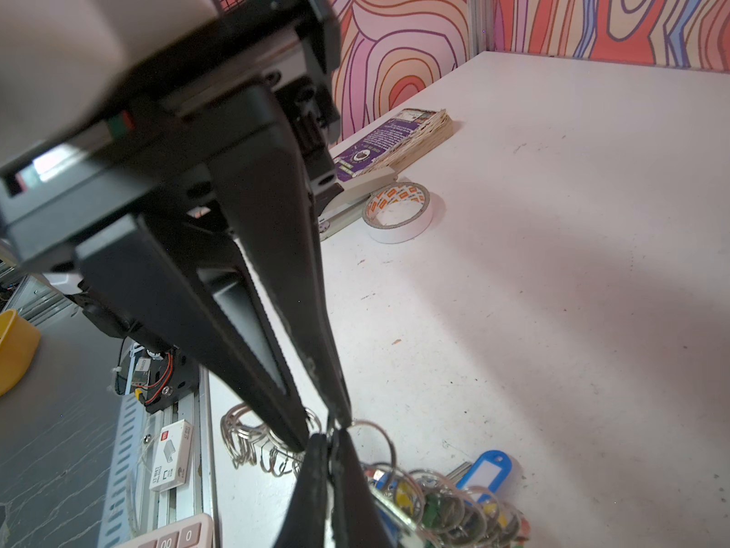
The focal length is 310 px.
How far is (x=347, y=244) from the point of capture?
432mm

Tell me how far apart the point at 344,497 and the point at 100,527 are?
1.255ft

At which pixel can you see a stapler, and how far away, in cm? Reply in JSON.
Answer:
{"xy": [349, 199], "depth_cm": 44.0}

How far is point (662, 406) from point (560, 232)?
0.165 metres

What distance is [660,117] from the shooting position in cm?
41.1

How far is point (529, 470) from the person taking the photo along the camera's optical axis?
0.228 metres

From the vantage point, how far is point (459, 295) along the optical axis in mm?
330

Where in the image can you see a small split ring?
(371, 440)

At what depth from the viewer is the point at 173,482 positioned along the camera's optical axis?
0.274 meters

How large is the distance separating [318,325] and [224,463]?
28.8 centimetres

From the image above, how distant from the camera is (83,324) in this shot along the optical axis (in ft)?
1.680

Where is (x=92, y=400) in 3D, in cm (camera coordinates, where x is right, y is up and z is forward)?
(-38.4, -16.8, 38.4)

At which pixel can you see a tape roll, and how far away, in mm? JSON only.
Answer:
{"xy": [398, 211], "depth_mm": 422}

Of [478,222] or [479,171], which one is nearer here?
[478,222]

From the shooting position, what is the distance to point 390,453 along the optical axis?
25.3 cm

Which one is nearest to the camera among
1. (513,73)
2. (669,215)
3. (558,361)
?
(558,361)

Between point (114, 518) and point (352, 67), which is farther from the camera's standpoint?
point (352, 67)

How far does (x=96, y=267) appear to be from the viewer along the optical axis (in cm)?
6.3

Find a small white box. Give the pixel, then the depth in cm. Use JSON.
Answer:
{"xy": [171, 455], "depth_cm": 28.7}

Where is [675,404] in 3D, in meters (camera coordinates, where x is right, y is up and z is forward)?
(0.202, -0.081, 0.233)

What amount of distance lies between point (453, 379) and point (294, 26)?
26.8 centimetres
